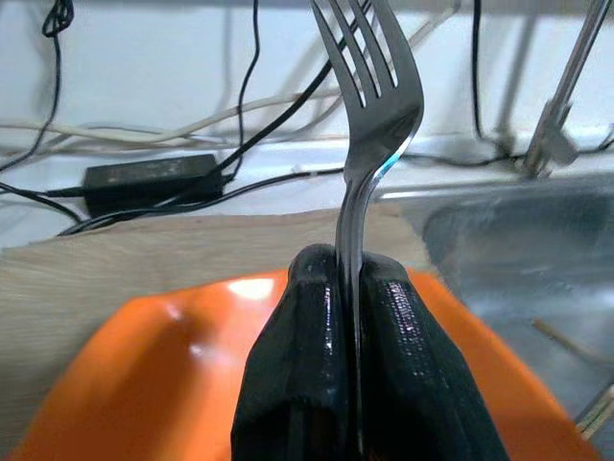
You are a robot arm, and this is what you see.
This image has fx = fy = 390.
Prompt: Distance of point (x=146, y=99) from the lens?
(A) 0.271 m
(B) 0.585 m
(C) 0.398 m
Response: C

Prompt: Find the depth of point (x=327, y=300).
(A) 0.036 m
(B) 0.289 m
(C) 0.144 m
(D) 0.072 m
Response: D

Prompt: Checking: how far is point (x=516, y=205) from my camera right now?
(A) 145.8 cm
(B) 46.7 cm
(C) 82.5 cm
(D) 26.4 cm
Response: B

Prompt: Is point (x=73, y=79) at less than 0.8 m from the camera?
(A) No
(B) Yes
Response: B

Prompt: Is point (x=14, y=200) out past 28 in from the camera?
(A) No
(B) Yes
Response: A

